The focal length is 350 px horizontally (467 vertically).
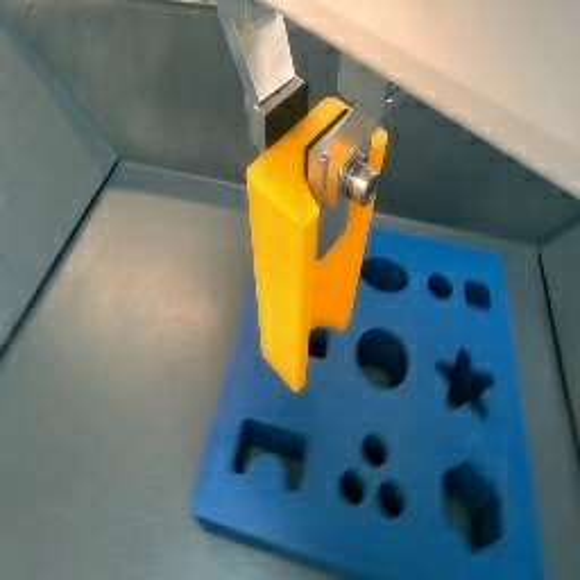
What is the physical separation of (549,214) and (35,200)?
1.869ft

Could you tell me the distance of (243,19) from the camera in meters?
0.11

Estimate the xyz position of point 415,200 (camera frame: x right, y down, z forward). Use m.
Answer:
(0.156, -0.079, 0.415)

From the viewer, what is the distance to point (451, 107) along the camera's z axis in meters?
0.07

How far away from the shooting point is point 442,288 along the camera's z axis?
332mm

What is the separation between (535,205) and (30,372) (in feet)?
1.76

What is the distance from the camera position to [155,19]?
1.225 feet

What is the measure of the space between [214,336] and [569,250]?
371mm

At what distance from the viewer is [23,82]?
1.338 ft

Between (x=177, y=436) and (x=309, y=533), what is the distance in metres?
0.14

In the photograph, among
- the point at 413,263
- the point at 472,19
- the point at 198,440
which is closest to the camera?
the point at 472,19

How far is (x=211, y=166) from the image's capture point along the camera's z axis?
0.46 metres

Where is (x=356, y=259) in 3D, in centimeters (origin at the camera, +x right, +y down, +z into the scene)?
(3.5, -1.1, 16.9)

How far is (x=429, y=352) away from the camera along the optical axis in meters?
0.29

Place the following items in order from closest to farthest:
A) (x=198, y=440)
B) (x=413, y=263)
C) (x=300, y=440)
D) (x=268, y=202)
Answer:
(x=268, y=202), (x=300, y=440), (x=198, y=440), (x=413, y=263)

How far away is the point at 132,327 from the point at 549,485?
393 mm

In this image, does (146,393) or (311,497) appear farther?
(146,393)

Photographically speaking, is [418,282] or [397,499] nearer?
[397,499]

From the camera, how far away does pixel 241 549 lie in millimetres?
271

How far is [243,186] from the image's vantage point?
459mm

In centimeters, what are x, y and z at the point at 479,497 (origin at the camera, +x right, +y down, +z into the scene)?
(14.4, 11.5, 25.8)

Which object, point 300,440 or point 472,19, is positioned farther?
point 300,440

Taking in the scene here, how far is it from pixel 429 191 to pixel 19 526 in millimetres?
458
